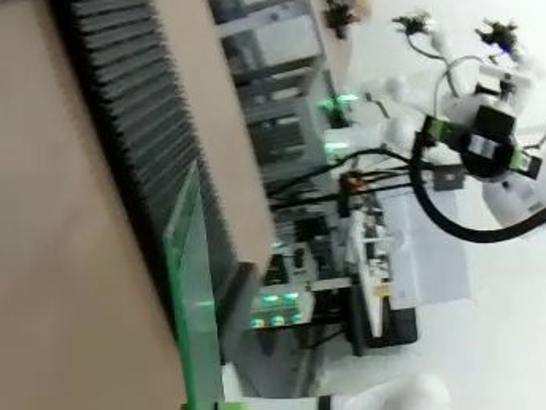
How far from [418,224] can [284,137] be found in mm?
714

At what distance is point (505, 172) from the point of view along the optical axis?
2.312 feet

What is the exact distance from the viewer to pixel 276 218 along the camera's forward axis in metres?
2.641

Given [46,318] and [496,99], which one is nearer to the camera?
[46,318]

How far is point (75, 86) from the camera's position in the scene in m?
0.475

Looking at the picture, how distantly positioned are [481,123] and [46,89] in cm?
51.7

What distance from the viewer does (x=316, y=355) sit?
4.051 meters

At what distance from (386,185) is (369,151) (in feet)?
0.786

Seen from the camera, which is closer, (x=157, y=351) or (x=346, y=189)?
(x=157, y=351)

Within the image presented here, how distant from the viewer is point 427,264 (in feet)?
8.386

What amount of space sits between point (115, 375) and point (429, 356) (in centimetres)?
386.8

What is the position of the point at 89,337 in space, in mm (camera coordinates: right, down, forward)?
(-147, 105, 436)

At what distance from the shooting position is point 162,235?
0.548 meters

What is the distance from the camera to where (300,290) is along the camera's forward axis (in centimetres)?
278.7

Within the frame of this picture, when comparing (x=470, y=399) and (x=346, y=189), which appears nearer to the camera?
(x=346, y=189)

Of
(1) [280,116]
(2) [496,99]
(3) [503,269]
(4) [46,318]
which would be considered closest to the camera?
(4) [46,318]

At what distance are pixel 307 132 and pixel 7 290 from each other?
2118 millimetres

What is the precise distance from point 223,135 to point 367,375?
3.487 m

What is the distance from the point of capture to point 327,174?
2463 mm

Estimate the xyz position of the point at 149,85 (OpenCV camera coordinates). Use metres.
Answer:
(-0.123, -0.125, 0.573)

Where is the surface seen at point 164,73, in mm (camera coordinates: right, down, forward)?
(-116, -145, 612)

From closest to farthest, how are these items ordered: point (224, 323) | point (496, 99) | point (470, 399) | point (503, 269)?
1. point (224, 323)
2. point (496, 99)
3. point (470, 399)
4. point (503, 269)

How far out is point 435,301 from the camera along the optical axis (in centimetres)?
254.6
